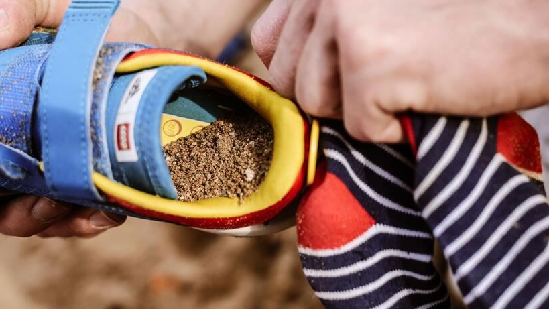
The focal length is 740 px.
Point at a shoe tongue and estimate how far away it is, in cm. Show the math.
Pixel: (143, 125)
Opposite edges: (133, 186), (157, 68)
Size in the image = √((157 − 133)² + (186 − 68)²) = 120 px
Actual size ≈ 5.2 cm
Distance from the camera = focal length × actual size / size in the image = 740 × 5.2 / 120 = 32.1 cm
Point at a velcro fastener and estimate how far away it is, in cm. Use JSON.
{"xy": [72, 96], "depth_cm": 31.6}
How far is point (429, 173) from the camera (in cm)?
29.4
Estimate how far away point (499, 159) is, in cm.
29.8
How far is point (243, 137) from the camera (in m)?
0.347
